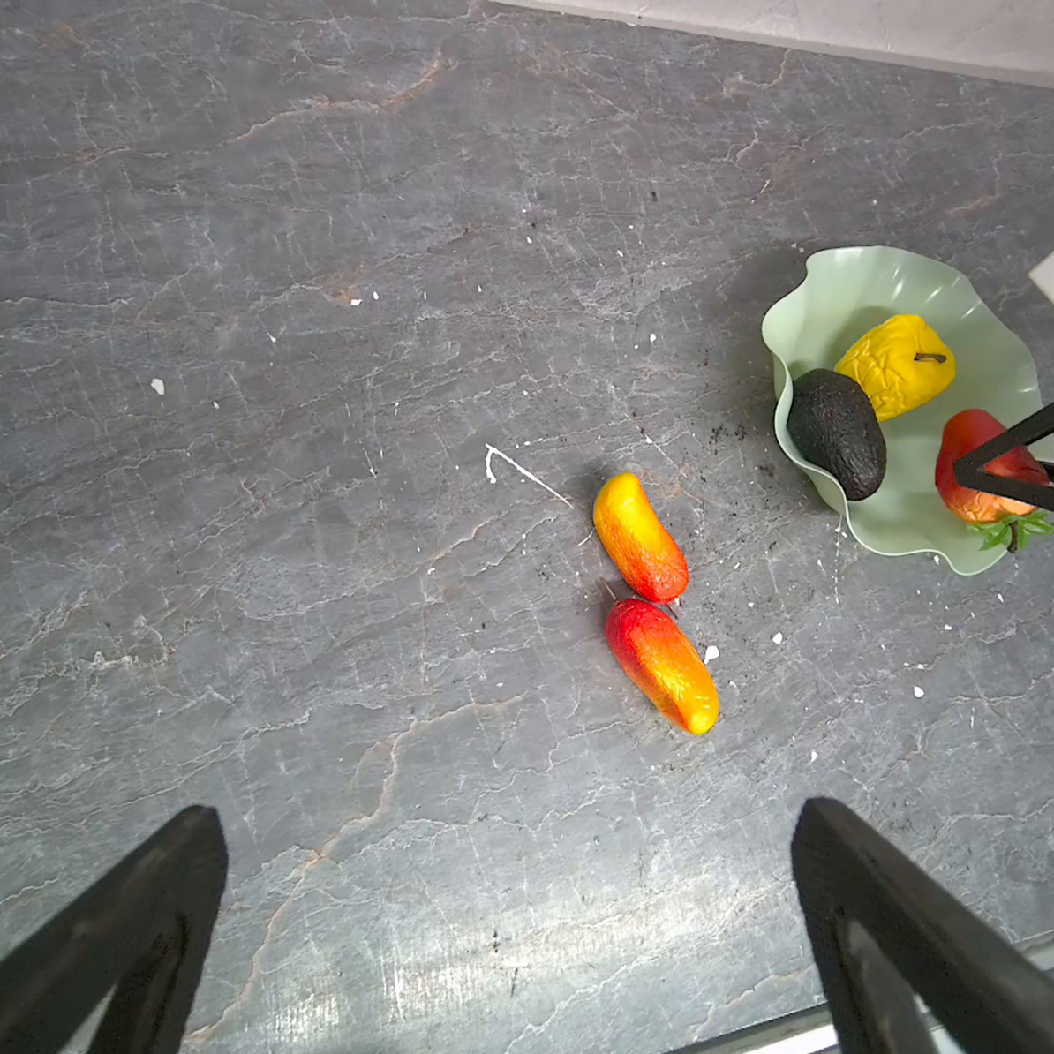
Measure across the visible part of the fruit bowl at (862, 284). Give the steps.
Real size ~ 21.4 cm
Opposite edges: (858, 540), (928, 259)
Apparent size = sqrt((928 - 858)**2 + (540 - 259)**2) = 290 px
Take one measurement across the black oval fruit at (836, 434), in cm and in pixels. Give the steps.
Real size ~ 5.5 cm
Opposite edges: (810, 461), (870, 401)
Apparent size = sqrt((870 - 810)**2 + (461 - 401)**2) = 85 px
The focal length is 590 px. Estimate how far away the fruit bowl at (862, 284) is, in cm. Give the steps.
Distance from the camera = focal length * real size / apparent size = 590 * 21.4 / 290 = 43.5 cm
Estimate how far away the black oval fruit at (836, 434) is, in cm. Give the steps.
Distance from the camera = focal length * real size / apparent size = 590 * 5.5 / 85 = 38.2 cm
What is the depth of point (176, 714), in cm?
31.4
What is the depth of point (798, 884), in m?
0.095
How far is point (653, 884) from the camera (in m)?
0.345
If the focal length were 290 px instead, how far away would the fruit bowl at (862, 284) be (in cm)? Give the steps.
Distance from the camera = focal length * real size / apparent size = 290 * 21.4 / 290 = 21.4 cm
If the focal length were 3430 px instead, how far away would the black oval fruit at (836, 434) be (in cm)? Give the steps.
Distance from the camera = focal length * real size / apparent size = 3430 * 5.5 / 85 = 221.9 cm
